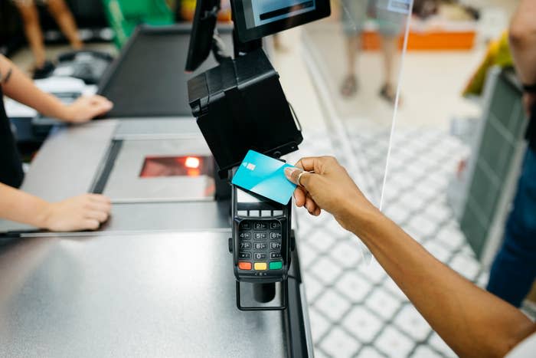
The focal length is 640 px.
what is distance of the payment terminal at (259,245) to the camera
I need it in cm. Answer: The camera is 89.1 centimetres from the payment terminal at (259,245).
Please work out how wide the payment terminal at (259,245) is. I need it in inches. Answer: About 3.5 inches.
